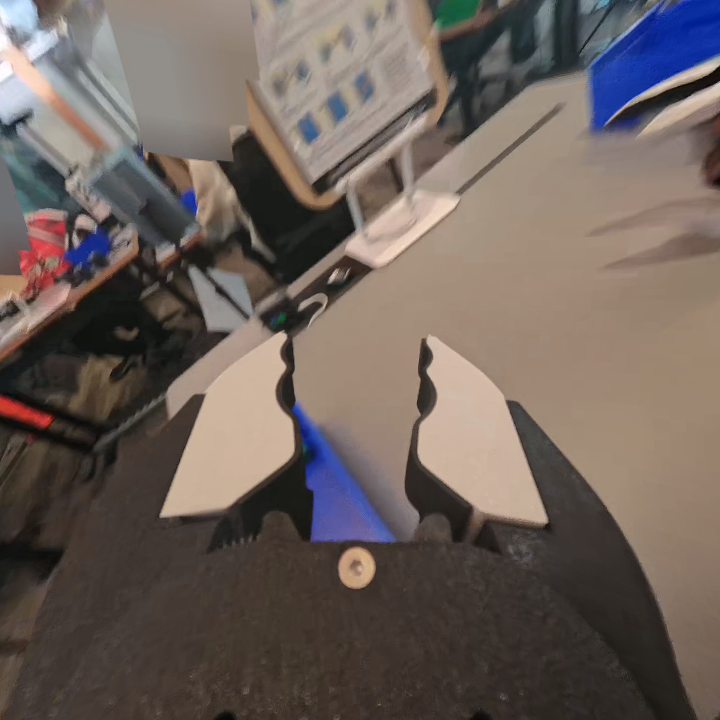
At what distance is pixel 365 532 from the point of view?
31.3 cm

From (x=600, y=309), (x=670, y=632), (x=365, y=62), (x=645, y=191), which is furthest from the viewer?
(x=365, y=62)

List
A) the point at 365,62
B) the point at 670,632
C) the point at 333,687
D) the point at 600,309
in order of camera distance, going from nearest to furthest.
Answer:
1. the point at 333,687
2. the point at 670,632
3. the point at 600,309
4. the point at 365,62

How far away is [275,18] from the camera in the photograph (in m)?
0.40

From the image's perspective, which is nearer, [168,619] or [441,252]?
[168,619]

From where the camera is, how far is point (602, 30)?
8.456 ft

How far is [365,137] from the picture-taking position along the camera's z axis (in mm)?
498

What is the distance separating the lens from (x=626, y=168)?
473mm

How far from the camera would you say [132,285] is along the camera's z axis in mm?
1519

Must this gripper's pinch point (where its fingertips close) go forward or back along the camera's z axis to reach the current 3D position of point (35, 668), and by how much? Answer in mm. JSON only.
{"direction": "back", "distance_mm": 102}

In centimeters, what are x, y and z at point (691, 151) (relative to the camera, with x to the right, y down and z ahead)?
(47.8, -30.1, 43.6)

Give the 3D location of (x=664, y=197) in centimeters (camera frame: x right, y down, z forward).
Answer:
(41.2, -22.0, 40.8)

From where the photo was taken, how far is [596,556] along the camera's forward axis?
0.06m

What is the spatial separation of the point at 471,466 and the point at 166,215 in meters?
1.37

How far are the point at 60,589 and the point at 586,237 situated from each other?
22.22 inches

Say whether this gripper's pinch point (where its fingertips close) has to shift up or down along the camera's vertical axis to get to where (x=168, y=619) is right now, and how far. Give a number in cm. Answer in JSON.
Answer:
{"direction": "down", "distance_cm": 4.7}

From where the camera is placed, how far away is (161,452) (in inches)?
2.84

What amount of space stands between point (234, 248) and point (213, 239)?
2488mm

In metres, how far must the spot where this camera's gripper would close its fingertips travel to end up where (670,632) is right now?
0.28

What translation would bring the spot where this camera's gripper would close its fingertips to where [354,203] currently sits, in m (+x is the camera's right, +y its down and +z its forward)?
(-0.010, -0.291, 0.435)

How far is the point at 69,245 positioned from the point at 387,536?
233.9cm

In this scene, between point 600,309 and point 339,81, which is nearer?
point 600,309

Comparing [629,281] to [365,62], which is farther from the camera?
[365,62]

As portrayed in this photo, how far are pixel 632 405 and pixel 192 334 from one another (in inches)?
109.33

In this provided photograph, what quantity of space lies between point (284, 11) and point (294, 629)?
0.62 meters

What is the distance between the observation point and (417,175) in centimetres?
249.9

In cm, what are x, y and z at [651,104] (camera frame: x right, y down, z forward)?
(31.3, -27.5, 32.4)
